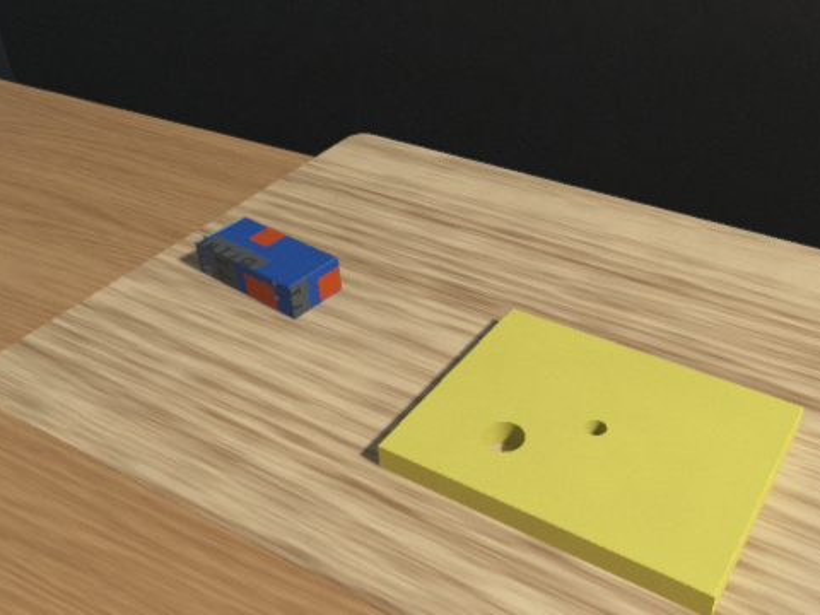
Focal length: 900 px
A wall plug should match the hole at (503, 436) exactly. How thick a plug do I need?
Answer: 2 cm
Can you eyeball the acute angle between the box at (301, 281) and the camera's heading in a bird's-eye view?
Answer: 47 deg
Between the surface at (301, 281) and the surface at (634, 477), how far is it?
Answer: 23 cm
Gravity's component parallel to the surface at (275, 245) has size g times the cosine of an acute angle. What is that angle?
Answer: 90 deg
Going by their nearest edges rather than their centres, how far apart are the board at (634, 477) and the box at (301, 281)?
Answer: 11 cm
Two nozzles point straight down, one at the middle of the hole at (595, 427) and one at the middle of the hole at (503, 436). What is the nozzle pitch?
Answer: 5 cm
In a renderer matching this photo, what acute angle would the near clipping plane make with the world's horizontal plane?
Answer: 54 deg
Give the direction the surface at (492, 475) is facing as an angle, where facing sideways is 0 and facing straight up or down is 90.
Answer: 90 deg
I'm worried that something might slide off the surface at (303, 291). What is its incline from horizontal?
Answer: 89 deg
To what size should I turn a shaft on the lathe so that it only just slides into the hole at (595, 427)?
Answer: 1 cm
